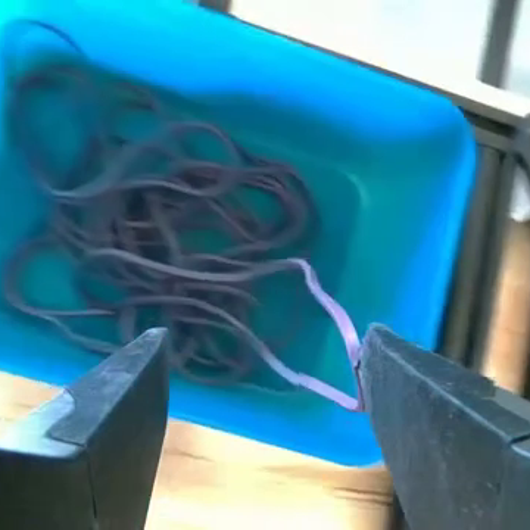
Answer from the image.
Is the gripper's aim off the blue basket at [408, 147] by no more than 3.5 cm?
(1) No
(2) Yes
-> (1)
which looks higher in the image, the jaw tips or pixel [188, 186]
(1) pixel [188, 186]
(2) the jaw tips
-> (1)
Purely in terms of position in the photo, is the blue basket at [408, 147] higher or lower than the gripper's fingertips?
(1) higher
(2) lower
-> (1)
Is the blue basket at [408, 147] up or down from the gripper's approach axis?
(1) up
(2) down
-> (1)
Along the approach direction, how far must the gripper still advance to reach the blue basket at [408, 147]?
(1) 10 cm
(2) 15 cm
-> (1)
